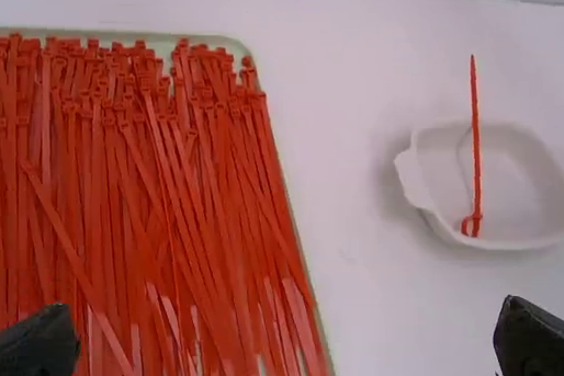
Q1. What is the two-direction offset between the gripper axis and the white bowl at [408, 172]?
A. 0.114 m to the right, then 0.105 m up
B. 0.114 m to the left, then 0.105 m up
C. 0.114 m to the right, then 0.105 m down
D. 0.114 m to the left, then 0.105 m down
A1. C.

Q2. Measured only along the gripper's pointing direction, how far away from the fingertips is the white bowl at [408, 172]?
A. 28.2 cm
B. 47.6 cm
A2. A.

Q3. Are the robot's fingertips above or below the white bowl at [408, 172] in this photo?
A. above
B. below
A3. B.

